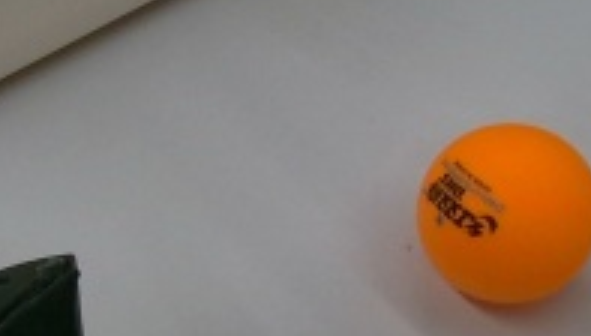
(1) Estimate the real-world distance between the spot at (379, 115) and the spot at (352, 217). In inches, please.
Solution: 1.5
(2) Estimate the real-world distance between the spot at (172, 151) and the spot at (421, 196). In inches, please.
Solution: 3.2
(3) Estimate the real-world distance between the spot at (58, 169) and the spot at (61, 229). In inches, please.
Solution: 0.9
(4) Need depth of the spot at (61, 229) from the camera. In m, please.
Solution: 0.179
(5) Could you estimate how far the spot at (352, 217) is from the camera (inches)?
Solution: 6.8
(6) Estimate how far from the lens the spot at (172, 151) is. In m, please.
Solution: 0.195
